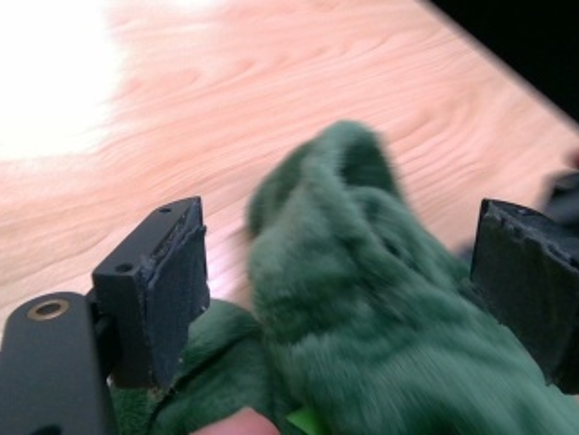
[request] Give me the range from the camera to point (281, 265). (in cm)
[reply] 15.5 centimetres
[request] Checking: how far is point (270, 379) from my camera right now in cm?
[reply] 15.4 centimetres
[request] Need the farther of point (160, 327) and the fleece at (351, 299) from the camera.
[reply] The fleece at (351, 299)
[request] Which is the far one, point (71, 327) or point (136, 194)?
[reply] Point (136, 194)
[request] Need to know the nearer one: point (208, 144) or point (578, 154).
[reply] Point (578, 154)
